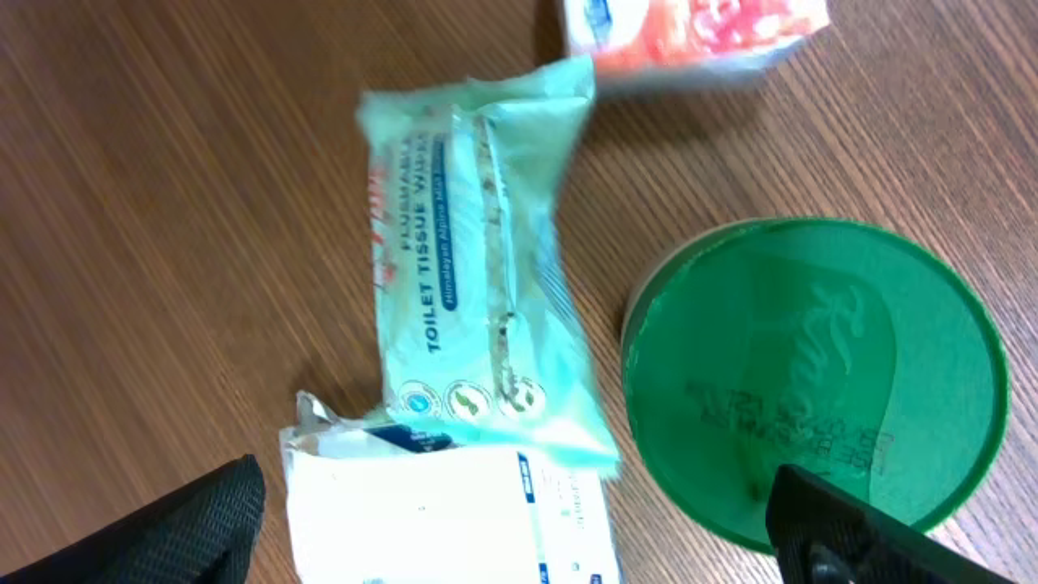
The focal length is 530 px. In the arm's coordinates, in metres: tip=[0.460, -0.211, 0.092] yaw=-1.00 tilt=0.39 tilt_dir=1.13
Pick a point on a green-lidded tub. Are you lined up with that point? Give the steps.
Green-lidded tub: at (811, 382)
Going straight down, the gripper lands at: (575, 358)
Offset right in the image ~ 0.053 m
Offset up in the image ~ 0.017 m (as if seen from straight overhead; perspective puts the point's pixel below the landing spot)
Image right, in the arm's axes = (cos(yaw), sin(yaw)) = (cos(-1.00), sin(-1.00)) = (0.540, -0.841)
Image up, in the arm's axes = (-sin(yaw), cos(yaw)) = (0.841, 0.540)
Move = offset right * image right + offset up * image up = 0.053 * (0.540, -0.841) + 0.017 * (0.841, 0.540) = (0.043, -0.035) m
New position = tip + move = (0.460, -0.211) + (0.043, -0.035) = (0.503, -0.246) m
Distance to move = sqrt(0.043**2 + (-0.035)**2) = 0.055 m
Lined up (within 0.02 m)? 0.055 >= 0.02, so no
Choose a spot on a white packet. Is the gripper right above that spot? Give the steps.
White packet: at (446, 511)
Going straight down, the gripper lands at: (575, 358)
Offset right in the image ~ -0.043 m
Offset up in the image ~ -0.054 m
Image right, in the arm's axes = (cos(yaw), sin(yaw)) = (cos(-1.00), sin(-1.00)) = (0.540, -0.841)
Image up, in the arm's axes = (-sin(yaw), cos(yaw)) = (0.841, 0.540)
Move = offset right * image right + offset up * image up = -0.043 * (0.540, -0.841) + (-0.054) * (0.841, 0.540) = (-0.069, 0.007) m
New position = tip + move = (0.460, -0.211) + (-0.069, 0.007) = (0.391, -0.204) m
Distance to move = sqrt((-0.069)**2 + 0.007**2) = 0.069 m
Lined up (within 0.02 m)? 0.069 >= 0.02, so no
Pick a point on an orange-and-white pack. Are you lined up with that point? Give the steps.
Orange-and-white pack: at (698, 30)
Going straight down, the gripper lands at: (575, 358)
Offset right in the image ~ 0.037 m
Offset up in the image ~ 0.106 m
Image right, in the arm's axes = (cos(yaw), sin(yaw)) = (cos(-1.00), sin(-1.00)) = (0.540, -0.841)
Image up, in the arm's axes = (-sin(yaw), cos(yaw)) = (0.841, 0.540)
Move = offset right * image right + offset up * image up = 0.037 * (0.540, -0.841) + 0.106 * (0.841, 0.540) = (0.109, 0.026) m
New position = tip + move = (0.460, -0.211) + (0.109, 0.026) = (0.569, -0.185) m
Distance to move = sqrt(0.109**2 + 0.026**2) = 0.112 m
Lined up (within 0.02 m)? 0.112 >= 0.02, so no
